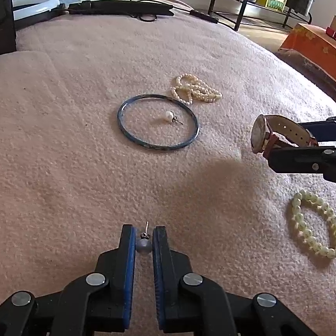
Input: If I'm looking through this camera, how far away is the pink blanket at (24,179)?
Output: Approx. 5.6 in
Input: please estimate depth for the pearl earring at (143,245)
Output: Approx. 4.9 in
Input: Can you tell if point (61,32) is closer to the camera than point (144,273)?
Output: No
Input: How far away from the viewer does point (188,177) sit?
Output: Approx. 6.8 in
Input: I'd like the distance from the camera to point (126,28).
Output: Approx. 13.6 in
Input: What margin of depth does point (197,38) have over point (240,250)?
Output: Approx. 8.7 in
Input: What's the z-distance of point (40,225) from the camera?
Output: Approx. 5.0 in
